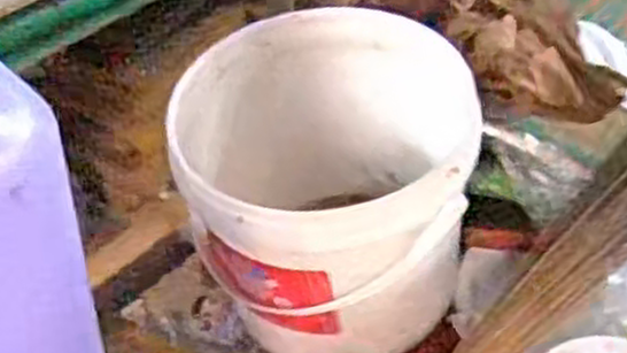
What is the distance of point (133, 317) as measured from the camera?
696mm

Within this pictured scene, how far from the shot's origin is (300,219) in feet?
1.803

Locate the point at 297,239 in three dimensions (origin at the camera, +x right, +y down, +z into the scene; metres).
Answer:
(-0.009, 0.038, 0.554)

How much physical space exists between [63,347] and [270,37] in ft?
1.216

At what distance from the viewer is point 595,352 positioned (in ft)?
1.557

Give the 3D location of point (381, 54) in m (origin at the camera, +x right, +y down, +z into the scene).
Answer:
(0.050, -0.089, 0.668)

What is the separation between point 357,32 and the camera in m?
0.662

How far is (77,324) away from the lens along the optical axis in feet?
1.134

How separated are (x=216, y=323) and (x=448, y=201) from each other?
0.233 meters

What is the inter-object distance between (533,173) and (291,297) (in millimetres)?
226

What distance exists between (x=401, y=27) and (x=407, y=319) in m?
0.205

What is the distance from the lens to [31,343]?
317mm

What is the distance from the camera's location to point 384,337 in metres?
0.621

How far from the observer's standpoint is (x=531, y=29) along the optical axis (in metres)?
0.766

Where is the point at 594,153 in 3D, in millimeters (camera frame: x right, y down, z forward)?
(229, -19, 741)

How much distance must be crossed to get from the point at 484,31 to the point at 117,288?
1.202 feet

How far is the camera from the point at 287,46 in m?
0.678
